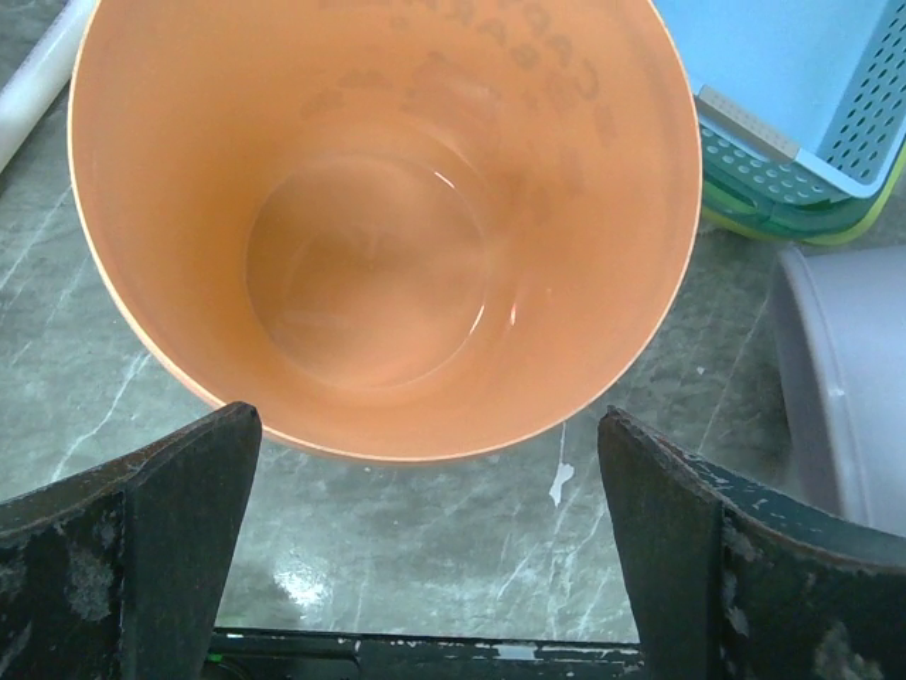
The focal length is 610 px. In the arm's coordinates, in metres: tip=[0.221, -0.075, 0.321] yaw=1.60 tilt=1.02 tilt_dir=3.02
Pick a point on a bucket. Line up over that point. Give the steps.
Bucket: pixel (388, 180)
Where the gripper would land: (345, 412)
Offset right in the picture ≈ 0.027 m
Offset up in the picture ≈ 0.178 m
Picture right, in the arm's axes = (cos(yaw), sin(yaw)) = (cos(1.60), sin(1.60)) = (-0.029, 1.000)
Picture up, in the arm's axes = (-sin(yaw), cos(yaw)) = (-1.000, -0.029)
Move = offset right × picture right + offset up × picture up = 0.027 × (-0.029, 1.000) + 0.178 × (-1.000, -0.029) = (-0.179, 0.022) m
Target = tip + move = (0.221, -0.075) + (-0.179, 0.022) = (0.042, -0.053) m
Length of the move = √((-0.179)² + 0.022²) = 0.180 m
Lined up before the move (within 0.02 m)? 0.180 ≥ 0.02, so no
